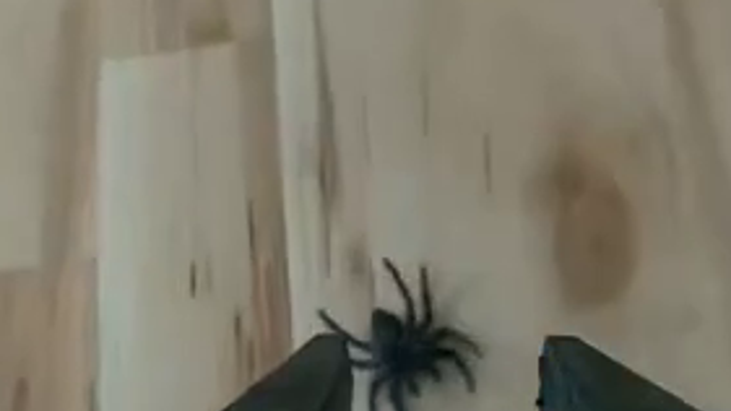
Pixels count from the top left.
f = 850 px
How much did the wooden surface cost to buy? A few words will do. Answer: Can't tell from the photo.
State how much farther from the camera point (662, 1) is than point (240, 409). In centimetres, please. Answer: Something like 10.9 cm.
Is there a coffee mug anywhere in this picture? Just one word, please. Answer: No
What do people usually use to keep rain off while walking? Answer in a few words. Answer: An umbrella or raincoat.
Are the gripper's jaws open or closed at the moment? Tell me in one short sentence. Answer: The gripper is open.
